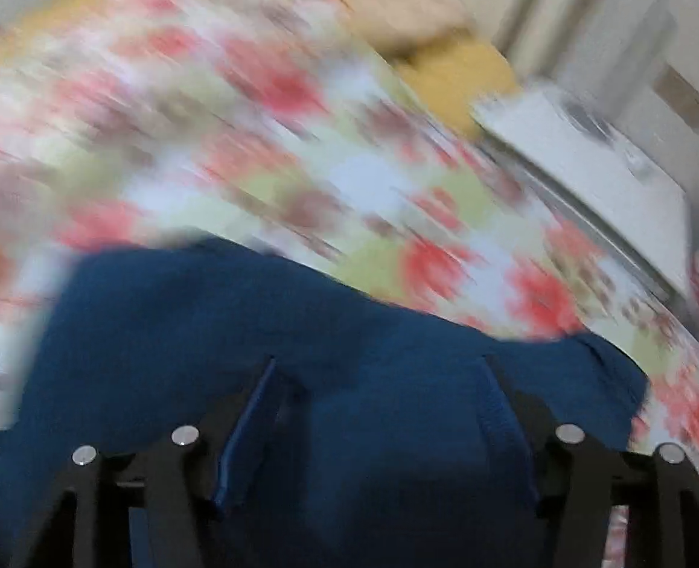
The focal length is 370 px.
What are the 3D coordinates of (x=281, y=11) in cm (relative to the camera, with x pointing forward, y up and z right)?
(31.7, 28.7, -7.9)

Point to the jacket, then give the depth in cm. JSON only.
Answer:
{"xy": [199, 319], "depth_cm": 13.4}

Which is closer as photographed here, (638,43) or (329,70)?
(329,70)

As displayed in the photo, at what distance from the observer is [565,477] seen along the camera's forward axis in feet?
0.20

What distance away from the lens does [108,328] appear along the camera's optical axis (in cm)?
12.7

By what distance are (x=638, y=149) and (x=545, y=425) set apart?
0.90m

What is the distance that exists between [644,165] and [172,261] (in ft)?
3.03

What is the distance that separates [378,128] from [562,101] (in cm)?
63.4

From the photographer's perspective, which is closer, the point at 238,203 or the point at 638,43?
the point at 238,203

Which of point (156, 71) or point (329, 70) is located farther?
point (329, 70)

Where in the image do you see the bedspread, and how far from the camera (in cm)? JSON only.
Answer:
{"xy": [199, 113], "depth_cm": 27.9}

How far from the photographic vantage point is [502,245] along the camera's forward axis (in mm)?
260

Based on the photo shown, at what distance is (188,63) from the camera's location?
0.28 metres

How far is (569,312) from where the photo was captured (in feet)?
0.80

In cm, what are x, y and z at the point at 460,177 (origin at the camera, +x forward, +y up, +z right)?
(28.4, 8.6, 8.9)

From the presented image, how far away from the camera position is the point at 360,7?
596 mm

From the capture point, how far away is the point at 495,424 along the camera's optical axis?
94 mm

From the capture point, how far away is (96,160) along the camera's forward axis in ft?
0.79

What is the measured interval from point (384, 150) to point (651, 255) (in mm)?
548
